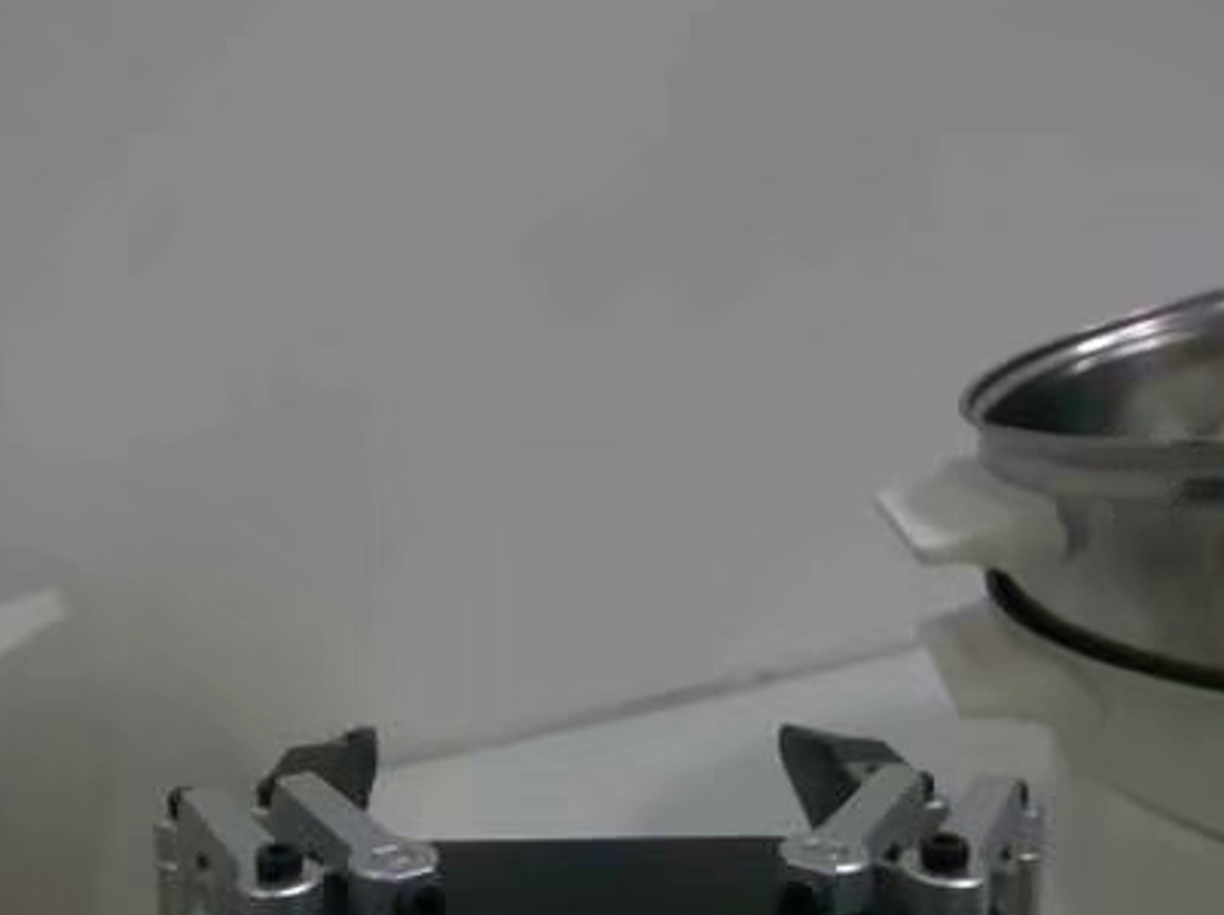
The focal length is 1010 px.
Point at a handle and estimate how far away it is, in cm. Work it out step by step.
Position in the image: (963, 516)
Edge pixels: (883, 513), (1057, 513)
Size in pixels = 1057 - 883 = 174 px
Real size ≈ 6.1 cm
Distance from the camera = focal length * real size / size in pixels = 1010 * 6.1 / 174 = 35.4 cm
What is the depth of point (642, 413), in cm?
68.5
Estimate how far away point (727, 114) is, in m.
0.636
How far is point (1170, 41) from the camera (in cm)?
60.5
